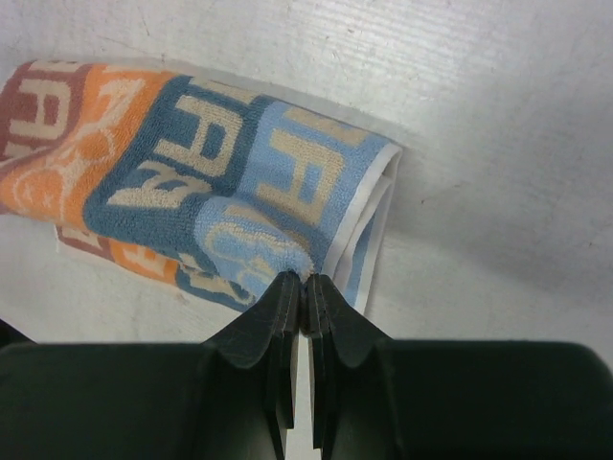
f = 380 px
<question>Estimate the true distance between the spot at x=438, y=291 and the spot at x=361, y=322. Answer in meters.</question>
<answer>Approx. 0.126 meters.</answer>
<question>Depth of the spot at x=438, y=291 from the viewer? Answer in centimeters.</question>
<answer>Approx. 20.2 centimeters.</answer>
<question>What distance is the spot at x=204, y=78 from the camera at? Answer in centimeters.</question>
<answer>Approx. 21.0 centimeters.</answer>
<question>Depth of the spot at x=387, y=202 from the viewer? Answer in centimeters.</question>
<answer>Approx. 18.8 centimeters.</answer>
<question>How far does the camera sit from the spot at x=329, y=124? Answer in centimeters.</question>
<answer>Approx. 18.6 centimeters.</answer>
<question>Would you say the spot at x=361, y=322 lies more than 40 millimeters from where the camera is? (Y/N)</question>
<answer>Y.</answer>
